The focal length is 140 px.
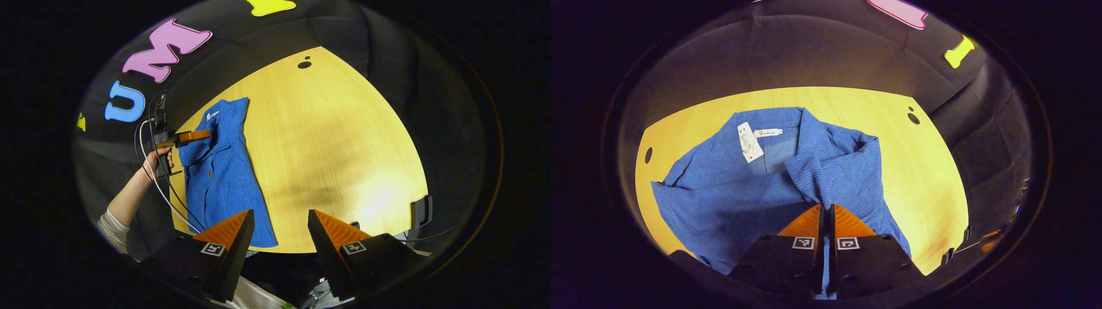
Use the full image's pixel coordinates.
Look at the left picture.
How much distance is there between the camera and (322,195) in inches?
10.61

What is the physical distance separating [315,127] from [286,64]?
1.260 feet

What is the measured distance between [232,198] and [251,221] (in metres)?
0.269

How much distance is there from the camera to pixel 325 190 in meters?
0.269

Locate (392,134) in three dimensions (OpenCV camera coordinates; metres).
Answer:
(0.258, -0.059, 0.219)

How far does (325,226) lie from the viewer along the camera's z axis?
0.098m

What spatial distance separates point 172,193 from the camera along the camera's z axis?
64.1 cm

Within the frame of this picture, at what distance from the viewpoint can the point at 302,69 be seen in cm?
39.4

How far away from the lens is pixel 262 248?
29.3 cm

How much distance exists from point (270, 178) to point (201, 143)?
1.072 feet

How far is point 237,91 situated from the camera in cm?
53.6

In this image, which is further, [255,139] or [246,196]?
[255,139]

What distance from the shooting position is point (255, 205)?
12.90 inches

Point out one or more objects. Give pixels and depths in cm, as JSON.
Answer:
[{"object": "yellow wood-grain table", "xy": [336, 141], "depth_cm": 28.4}]

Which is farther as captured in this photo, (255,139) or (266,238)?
(255,139)

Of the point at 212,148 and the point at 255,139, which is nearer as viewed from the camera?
the point at 255,139

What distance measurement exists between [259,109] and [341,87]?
0.904ft

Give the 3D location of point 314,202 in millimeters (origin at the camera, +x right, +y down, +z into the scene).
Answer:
(83, 107, 273)
